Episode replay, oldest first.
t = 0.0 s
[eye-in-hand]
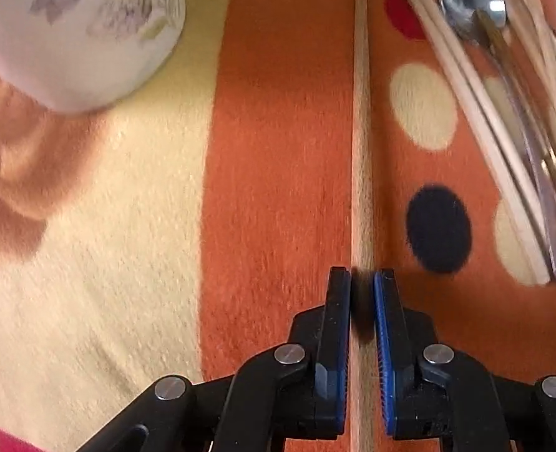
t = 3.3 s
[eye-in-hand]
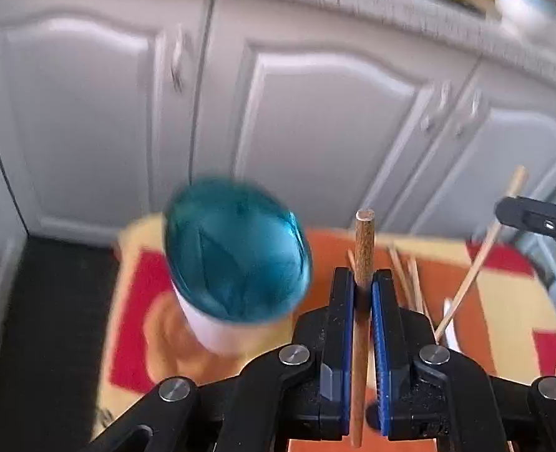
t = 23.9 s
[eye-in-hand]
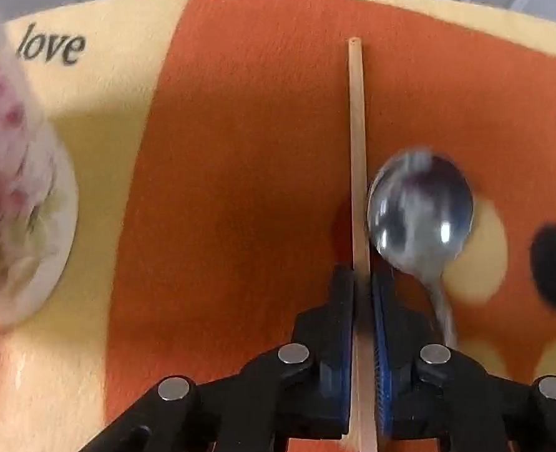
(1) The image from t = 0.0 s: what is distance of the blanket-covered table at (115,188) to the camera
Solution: I'd say 14.6 centimetres.
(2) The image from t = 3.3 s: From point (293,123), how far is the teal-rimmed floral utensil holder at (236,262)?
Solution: ~36.4 centimetres
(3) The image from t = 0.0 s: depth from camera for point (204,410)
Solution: About 7.2 centimetres.
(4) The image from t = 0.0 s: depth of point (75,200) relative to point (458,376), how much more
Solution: I'd say 8.0 centimetres.
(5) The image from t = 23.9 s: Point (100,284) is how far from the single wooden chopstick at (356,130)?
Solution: The distance is about 11.0 centimetres.
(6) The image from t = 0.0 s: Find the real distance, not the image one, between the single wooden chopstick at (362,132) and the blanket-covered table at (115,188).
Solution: I'd say 10.1 centimetres.
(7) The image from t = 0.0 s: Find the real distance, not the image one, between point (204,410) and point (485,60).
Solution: 17.8 centimetres
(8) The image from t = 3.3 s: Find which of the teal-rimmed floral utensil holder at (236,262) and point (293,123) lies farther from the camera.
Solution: Point (293,123) sits farther back.
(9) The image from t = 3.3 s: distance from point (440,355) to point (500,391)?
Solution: ~1.6 centimetres
